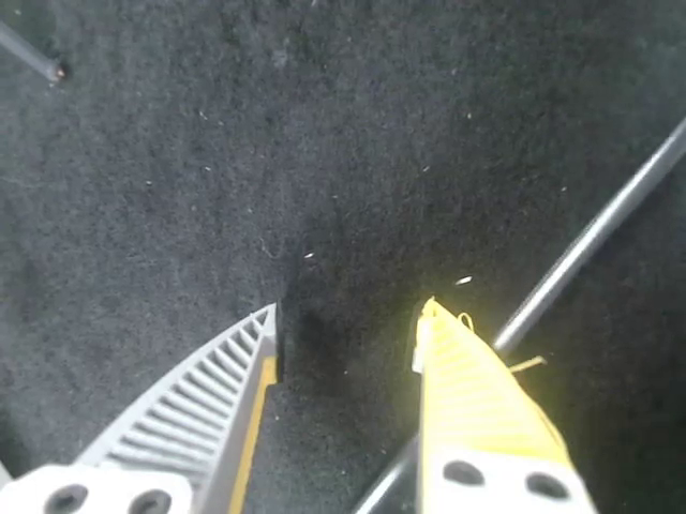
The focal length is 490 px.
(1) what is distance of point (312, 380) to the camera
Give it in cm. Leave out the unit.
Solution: 13.0
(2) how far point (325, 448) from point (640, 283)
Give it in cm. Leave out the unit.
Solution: 9.1
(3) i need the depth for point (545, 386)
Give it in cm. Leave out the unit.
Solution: 12.7
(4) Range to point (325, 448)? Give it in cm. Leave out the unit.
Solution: 13.1
